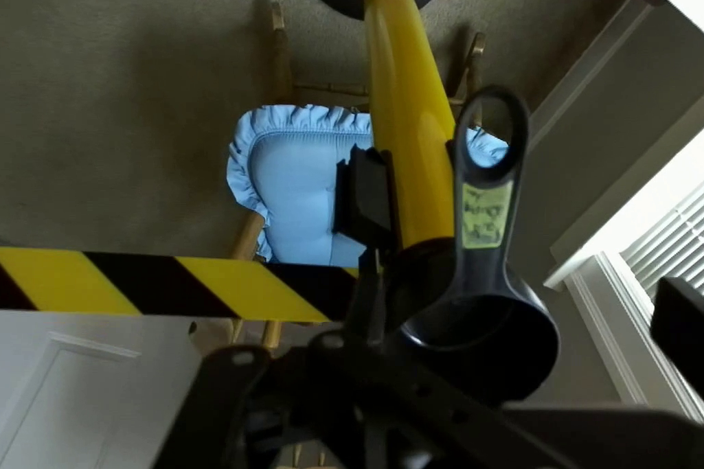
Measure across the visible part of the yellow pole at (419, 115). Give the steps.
Real size ≈ 5.6 cm
Edge pixels: (372, 122), (450, 112)
Apparent size = √((450 - 372)² + (122 - 112)²) = 79 px
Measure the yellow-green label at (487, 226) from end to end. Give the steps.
Real size ≈ 2.2 cm
Edge pixels: (487, 189), (487, 248)
Apparent size = 248 - 189 = 59 px
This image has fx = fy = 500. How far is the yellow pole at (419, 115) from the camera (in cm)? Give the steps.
Depth = focal length · real size / apparent size = 500 · 5.6 / 79 = 35.4 cm
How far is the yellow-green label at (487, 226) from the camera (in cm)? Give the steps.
Depth = focal length · real size / apparent size = 500 · 2.2 / 59 = 18.6 cm
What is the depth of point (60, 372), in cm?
125.2
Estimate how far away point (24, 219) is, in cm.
135.3
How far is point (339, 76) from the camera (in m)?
1.208
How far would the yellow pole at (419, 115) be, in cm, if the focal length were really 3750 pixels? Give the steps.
Depth = focal length · real size / apparent size = 3750 · 5.6 / 79 = 265.8 cm
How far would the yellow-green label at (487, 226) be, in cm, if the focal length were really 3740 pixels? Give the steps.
Depth = focal length · real size / apparent size = 3740 · 2.2 / 59 = 139.5 cm
